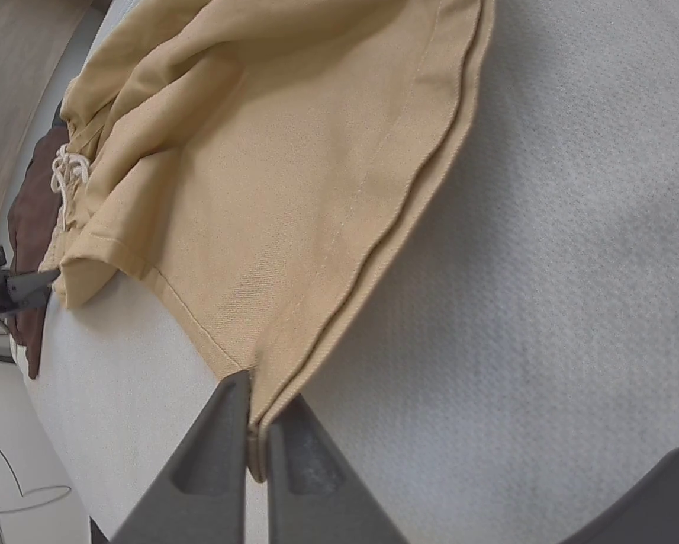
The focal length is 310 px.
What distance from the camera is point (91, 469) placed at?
17.5cm

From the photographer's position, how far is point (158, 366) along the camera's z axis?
141mm

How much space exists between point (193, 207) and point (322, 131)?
0.08 metres

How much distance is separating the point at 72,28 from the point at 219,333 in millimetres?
1354

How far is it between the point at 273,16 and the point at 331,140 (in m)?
0.06

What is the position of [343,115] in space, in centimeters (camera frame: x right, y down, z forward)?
(0.3, -5.3, 9.9)

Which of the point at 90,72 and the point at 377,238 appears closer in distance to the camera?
the point at 377,238

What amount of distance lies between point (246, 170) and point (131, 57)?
0.17 meters

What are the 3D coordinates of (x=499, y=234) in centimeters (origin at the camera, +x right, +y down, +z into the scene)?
(4.1, -0.8, 7.6)

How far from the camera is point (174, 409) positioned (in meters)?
0.13

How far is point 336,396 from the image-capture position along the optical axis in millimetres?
94

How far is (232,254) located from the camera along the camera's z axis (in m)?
0.12

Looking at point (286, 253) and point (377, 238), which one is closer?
point (377, 238)

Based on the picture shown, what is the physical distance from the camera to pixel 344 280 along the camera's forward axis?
80 millimetres

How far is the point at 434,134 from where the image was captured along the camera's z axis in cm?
7.2

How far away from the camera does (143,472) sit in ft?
0.45

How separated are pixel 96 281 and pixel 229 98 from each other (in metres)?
0.16

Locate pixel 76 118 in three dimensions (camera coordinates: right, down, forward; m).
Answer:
(-0.274, -0.157, 0.219)

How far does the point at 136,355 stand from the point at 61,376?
199mm

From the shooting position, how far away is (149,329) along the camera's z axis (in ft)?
0.50

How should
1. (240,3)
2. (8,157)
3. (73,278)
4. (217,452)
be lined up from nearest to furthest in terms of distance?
(217,452), (240,3), (73,278), (8,157)

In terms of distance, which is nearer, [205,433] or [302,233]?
[205,433]

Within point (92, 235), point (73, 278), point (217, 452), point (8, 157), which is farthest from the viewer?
point (8, 157)
